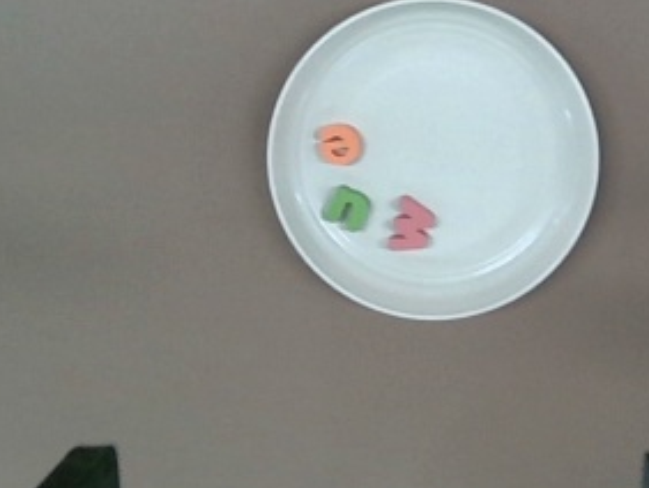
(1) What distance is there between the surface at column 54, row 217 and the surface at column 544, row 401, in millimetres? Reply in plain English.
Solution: 341mm
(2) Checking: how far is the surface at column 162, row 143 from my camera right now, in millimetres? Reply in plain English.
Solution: 577mm or so.
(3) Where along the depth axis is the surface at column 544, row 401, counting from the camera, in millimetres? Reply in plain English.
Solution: It's 589mm away.
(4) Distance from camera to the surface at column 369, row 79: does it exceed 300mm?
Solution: Yes
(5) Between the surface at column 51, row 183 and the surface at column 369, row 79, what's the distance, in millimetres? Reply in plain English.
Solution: It's about 217mm.
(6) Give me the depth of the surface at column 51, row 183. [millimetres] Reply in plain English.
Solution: Close to 597mm.
